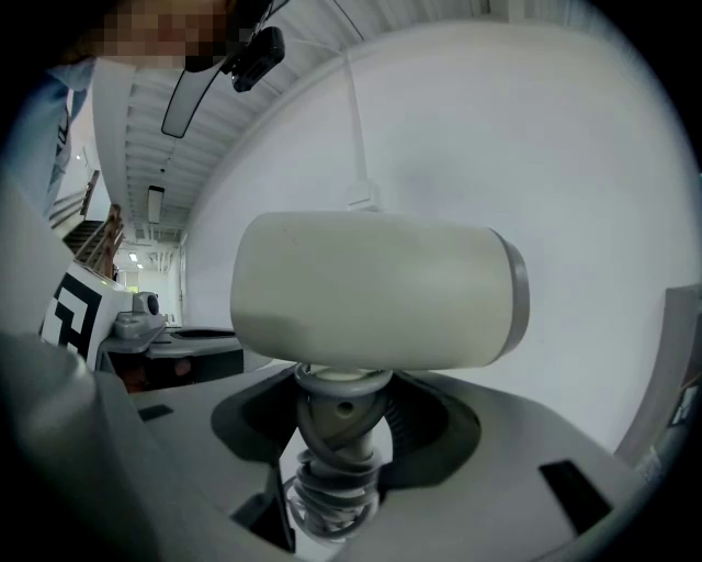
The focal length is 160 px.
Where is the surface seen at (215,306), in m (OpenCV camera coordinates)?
(-1.115, 0.209, 1.141)

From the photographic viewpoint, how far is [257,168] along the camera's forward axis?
0.785 m

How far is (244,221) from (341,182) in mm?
681

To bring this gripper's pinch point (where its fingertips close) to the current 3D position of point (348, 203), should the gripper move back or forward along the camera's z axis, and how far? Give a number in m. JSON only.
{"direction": "forward", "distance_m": 0.325}

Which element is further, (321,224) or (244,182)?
(244,182)

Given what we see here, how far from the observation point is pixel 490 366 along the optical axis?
0.288 meters

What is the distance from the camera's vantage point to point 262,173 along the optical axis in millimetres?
747

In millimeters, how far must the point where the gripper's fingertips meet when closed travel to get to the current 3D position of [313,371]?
39

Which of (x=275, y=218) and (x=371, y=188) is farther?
(x=371, y=188)

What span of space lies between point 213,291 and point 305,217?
1578 mm

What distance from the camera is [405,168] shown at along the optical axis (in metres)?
0.389

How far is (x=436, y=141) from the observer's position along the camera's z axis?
1.118 feet

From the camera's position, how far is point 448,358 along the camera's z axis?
58 mm

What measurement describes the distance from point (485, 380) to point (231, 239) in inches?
53.43

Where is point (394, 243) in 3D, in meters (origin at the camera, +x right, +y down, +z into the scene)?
(0.015, -0.013, 0.056)

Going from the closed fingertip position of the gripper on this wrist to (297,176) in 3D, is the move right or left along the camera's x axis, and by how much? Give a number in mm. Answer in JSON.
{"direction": "left", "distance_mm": 210}

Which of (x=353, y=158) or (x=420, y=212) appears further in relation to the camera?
(x=353, y=158)

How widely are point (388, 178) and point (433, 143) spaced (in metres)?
0.163

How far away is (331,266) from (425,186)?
0.439 metres

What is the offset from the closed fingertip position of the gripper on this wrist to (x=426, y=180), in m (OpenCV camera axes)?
(0.200, -0.312, 0.258)

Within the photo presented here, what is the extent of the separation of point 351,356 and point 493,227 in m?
0.424

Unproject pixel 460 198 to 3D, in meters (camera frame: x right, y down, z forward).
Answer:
(0.260, -0.198, 0.328)

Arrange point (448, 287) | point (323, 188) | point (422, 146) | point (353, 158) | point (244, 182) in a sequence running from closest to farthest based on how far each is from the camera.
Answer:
point (448, 287), point (422, 146), point (353, 158), point (323, 188), point (244, 182)

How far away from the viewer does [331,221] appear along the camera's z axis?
0.062m

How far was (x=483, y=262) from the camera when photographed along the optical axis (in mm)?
53

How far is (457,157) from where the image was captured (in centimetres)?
31.9

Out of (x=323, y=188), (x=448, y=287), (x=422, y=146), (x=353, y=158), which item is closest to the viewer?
(x=448, y=287)
